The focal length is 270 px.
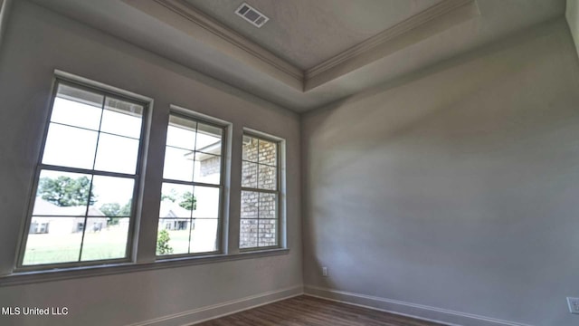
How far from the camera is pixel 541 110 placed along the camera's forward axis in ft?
8.54

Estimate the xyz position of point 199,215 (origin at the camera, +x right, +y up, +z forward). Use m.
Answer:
(-1.11, -0.65, 3.28)

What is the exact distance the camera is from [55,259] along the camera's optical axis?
7.47ft

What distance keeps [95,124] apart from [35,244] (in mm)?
1165

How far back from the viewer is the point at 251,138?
13.5 feet

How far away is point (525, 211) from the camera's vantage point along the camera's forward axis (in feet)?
8.43

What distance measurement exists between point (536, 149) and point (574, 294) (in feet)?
4.25

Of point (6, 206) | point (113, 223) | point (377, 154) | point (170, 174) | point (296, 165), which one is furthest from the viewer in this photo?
point (296, 165)

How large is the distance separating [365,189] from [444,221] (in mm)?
1030

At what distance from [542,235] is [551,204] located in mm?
305

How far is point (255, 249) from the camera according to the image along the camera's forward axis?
3768 millimetres

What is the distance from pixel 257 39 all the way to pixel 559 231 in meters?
3.63

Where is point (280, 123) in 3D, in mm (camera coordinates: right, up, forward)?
(-143, 655, 4430)

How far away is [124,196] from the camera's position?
2.71 meters

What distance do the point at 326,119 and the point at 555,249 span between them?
121 inches

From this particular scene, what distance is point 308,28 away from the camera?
305cm

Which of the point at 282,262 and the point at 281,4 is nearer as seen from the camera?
the point at 281,4

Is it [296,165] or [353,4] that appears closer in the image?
[353,4]

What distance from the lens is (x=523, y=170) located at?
104 inches

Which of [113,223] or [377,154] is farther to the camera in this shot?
[377,154]

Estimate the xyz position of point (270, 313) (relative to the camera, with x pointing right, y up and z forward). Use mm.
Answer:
(-225, -1827, 3227)

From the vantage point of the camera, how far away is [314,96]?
13.6 ft

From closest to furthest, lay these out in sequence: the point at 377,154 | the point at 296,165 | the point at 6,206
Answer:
the point at 6,206, the point at 377,154, the point at 296,165
